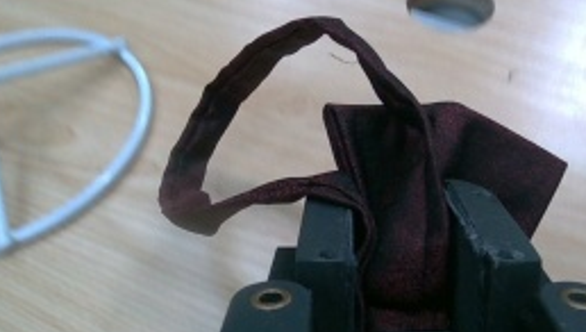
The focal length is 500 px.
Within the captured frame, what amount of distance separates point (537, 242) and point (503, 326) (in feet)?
0.42

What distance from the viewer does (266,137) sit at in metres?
0.23

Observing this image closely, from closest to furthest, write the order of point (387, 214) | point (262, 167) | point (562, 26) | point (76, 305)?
point (387, 214) < point (76, 305) < point (262, 167) < point (562, 26)

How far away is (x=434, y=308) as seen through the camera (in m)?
0.09

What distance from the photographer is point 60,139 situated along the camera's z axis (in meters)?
0.24

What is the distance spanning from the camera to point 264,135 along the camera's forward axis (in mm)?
233

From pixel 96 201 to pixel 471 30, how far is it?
20.2 centimetres

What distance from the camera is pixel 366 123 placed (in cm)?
9.5

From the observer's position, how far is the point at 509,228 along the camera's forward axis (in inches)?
3.07

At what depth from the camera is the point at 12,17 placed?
31.1 cm

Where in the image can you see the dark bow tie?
(412,169)

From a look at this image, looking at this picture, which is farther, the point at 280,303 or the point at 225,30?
the point at 225,30

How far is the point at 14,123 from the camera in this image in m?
0.25

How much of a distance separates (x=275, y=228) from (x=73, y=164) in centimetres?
9.9

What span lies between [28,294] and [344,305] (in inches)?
6.60

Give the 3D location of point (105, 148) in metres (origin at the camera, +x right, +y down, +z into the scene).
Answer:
(-0.084, -0.007, 0.239)

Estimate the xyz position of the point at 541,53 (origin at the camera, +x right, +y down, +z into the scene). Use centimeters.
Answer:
(12.7, -5.8, 24.1)

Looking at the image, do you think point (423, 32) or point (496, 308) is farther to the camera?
point (423, 32)
